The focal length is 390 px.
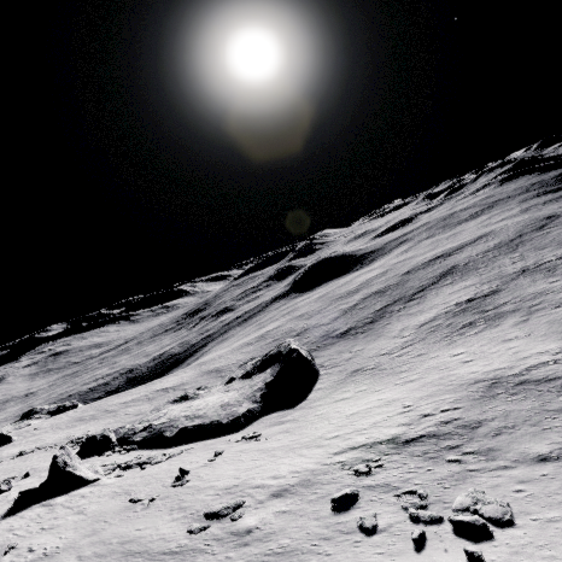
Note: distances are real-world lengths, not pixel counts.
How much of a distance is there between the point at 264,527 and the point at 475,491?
9.16 m

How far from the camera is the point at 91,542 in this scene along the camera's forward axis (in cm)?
2014

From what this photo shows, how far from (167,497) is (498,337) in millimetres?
30697

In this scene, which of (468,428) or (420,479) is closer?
(420,479)

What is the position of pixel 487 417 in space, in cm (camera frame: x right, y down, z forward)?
(1209, 797, 2178)

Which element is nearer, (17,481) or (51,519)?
(51,519)

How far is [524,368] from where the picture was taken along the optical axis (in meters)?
26.4

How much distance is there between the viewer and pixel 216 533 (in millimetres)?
18003

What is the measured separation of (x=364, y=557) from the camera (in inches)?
539

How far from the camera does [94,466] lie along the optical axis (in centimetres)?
3389

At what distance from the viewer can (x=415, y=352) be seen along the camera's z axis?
42854 mm

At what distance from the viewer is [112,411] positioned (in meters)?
68.4

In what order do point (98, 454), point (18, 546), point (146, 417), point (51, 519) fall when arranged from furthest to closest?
point (146, 417) → point (98, 454) → point (51, 519) → point (18, 546)

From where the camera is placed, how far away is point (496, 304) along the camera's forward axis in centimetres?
4490

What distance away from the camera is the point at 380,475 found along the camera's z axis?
19540mm

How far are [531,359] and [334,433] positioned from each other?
1550cm

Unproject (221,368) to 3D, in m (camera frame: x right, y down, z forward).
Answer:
(-11.41, 17.47, 78.80)

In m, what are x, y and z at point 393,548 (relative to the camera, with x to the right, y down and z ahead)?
(4.09, 9.52, 13.82)

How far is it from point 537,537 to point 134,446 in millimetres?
37400

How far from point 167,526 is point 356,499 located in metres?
9.44

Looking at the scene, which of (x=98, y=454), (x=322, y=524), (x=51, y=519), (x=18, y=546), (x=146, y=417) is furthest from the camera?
(x=146, y=417)

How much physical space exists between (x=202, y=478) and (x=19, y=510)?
11266 millimetres
